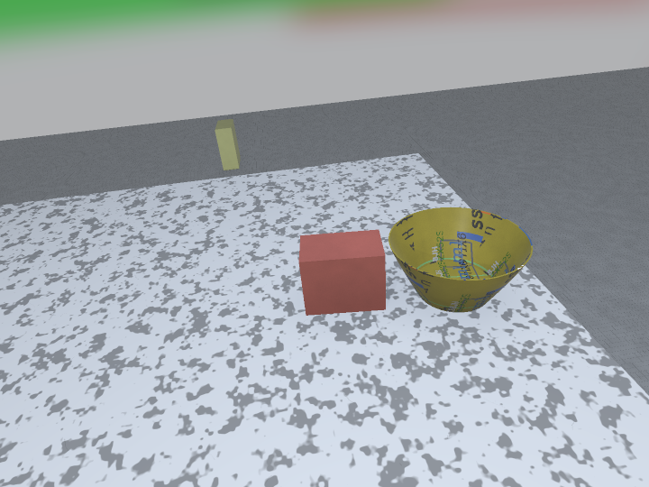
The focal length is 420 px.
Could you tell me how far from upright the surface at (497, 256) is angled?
26°
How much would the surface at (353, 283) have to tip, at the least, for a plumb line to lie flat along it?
0°
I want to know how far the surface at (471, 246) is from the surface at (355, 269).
123 mm
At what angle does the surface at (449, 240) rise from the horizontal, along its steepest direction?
64°
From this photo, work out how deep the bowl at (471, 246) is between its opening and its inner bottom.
45 mm
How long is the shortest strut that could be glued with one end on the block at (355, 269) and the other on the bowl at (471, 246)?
6 mm
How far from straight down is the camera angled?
58°
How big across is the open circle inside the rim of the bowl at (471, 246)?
108 mm
